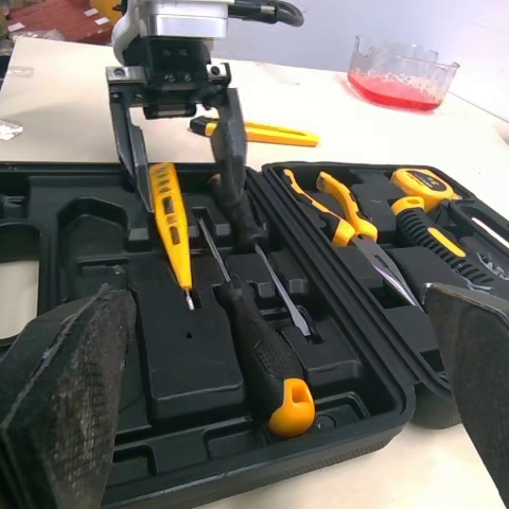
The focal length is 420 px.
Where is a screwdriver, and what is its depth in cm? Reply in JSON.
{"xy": [170, 209], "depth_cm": 25.3}
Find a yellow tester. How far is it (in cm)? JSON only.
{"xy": [421, 182], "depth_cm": 35.6}
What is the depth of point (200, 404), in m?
0.172
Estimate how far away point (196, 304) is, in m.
0.215
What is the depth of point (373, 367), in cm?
19.2
